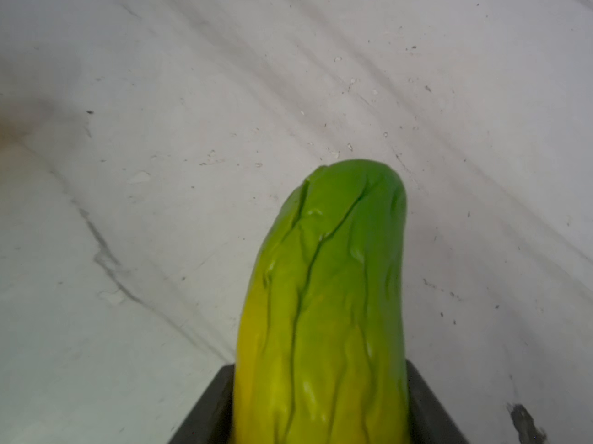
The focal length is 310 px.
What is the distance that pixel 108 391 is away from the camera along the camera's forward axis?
0.443 ft

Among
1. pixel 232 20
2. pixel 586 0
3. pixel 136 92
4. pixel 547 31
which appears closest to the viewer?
pixel 136 92

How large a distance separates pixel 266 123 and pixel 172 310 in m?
0.106

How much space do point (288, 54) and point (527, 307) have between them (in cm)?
20.3

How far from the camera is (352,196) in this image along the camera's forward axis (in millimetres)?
87

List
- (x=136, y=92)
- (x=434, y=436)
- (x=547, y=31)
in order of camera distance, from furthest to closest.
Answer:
(x=547, y=31) > (x=136, y=92) > (x=434, y=436)

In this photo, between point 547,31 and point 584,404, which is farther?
point 547,31

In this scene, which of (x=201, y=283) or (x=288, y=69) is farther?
(x=288, y=69)

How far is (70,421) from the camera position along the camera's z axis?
13.1 cm

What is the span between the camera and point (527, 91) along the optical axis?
218 millimetres

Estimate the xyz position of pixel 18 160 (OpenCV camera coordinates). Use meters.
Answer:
(-0.136, -0.029, 0.157)

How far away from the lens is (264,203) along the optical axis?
0.167 m

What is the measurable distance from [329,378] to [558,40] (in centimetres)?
32.7

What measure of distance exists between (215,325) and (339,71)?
16.2 cm

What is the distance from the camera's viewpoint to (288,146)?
0.179 metres

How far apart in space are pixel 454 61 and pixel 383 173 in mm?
182

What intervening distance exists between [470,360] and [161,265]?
0.160 m

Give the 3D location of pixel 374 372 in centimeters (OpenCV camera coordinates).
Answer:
(1.7, 3.1, 6.9)

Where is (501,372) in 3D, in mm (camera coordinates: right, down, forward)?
(105, 71, 157)

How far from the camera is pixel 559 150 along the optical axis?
206 millimetres

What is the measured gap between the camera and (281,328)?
0.073m

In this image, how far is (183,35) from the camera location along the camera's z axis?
19.2cm

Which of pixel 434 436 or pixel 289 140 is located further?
pixel 289 140
